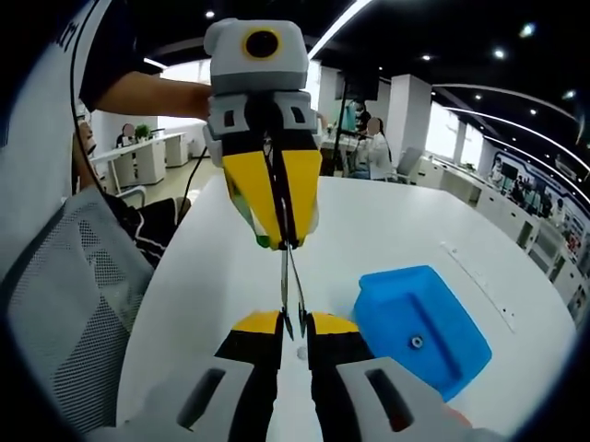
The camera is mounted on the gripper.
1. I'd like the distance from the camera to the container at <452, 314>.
16.4 centimeters
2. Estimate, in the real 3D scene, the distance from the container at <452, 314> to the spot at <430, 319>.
3.6 centimeters
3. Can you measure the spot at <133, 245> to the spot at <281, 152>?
26.6 centimeters
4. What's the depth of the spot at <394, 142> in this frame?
352.9 centimeters
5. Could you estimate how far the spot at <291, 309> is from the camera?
21.6 centimeters
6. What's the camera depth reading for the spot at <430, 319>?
19.3 centimeters
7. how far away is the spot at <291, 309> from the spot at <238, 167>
18.2 centimeters
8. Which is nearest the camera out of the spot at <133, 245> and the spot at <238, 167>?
the spot at <238, 167>
